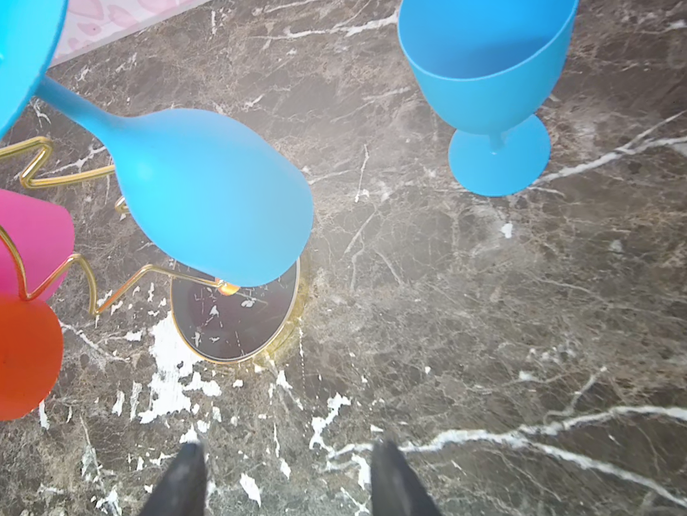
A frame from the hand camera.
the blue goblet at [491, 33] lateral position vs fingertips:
Right by 5.4 inches.
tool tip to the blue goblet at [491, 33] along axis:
9.1 inches.
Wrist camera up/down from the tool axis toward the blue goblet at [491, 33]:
Up.
